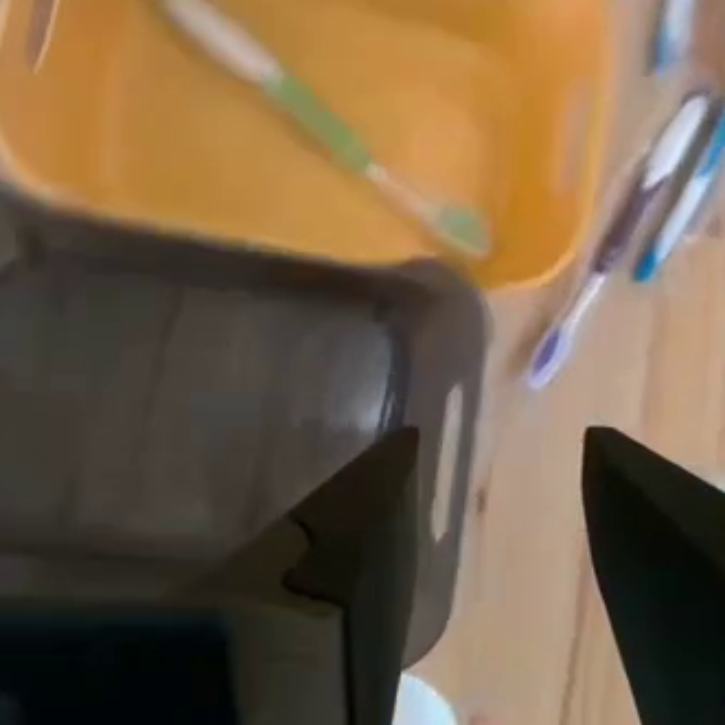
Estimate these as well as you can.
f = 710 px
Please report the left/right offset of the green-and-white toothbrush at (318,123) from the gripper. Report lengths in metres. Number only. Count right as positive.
-0.063

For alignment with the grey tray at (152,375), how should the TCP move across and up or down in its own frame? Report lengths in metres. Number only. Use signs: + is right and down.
-0.127, 0.062

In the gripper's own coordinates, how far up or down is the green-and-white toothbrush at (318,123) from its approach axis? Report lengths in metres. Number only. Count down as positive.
-0.032

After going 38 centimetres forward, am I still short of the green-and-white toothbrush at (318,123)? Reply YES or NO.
NO

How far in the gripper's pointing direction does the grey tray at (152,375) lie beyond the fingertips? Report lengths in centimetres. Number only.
17.0

